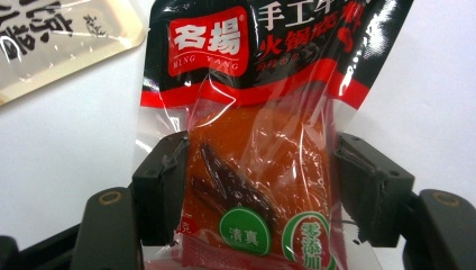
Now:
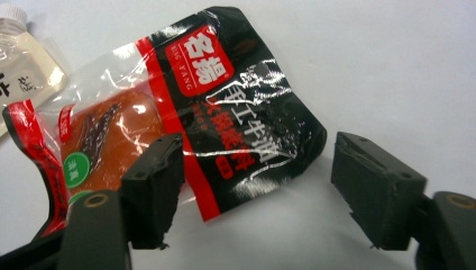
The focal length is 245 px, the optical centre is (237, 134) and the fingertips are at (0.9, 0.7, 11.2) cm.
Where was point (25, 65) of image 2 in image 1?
[94, 3]
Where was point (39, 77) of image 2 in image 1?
[113, 24]
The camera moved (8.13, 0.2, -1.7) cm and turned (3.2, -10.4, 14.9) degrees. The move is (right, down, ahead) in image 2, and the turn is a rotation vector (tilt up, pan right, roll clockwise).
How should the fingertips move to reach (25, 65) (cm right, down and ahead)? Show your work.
Same point in image 1: (94, 3)
Lens distortion: small
With the camera's turn undone = (94, 3) rotated by (-3.2, 10.4, -14.9) degrees = (127, 62)
Shift in x = 127 - 25 = 102 px
Pixels from centre = 127 - 237 = -110 px
Depth = (focal length * move right - pixels from centre * move ahead) / shift = (245 * 8.13 - (-110) * (-1.7)) / 102 = (1991.85 - 187) / 102 = 1804.85 / 102 = 17.7 cm
Right of the camera ~ -15.5 cm
Down from the camera ~ -5.0 cm
From the fingertips = (right, down, depth) - fingertips = (-15.5, -5.0, 17.7) - (0.9, 0.7, 11.2) = (-16.4, -5.7, 6.5) cm
Between the fingers? no
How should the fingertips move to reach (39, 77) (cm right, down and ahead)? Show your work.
Same point in image 1: (113, 24)
Lens distortion: small
With the camera's turn undone = (113, 24) rotated by (-3.2, 10.4, -14.9) degrees = (146, 74)
Shift in x = 146 - 39 = 107 px
Pixels from centre = 146 - 237 = -91 px
Depth = (focal length * move right - pixels from centre * move ahead) / shift = (245 * 8.13 - (-91) * (-1.7)) / 107 = (1991.85 - 154.7) / 107 = 1837.15 / 107 = 17.2 cm
Right of the camera = (x - centre x) * depth / focal length = (39 - 237) * 17.2 / 245 = -13.9 cm
Down from the camera = (y - centre y) * depth / focal length = (77 - 134) * 17.2 / 245 = -4.0 cm
From the fingertips = (right, down, depth) - fingertips = (-13.9, -4.0, 17.2) - (0.9, 0.7, 11.2) = (-14.8, -4.7, 6.0) cm
Between the fingers? no
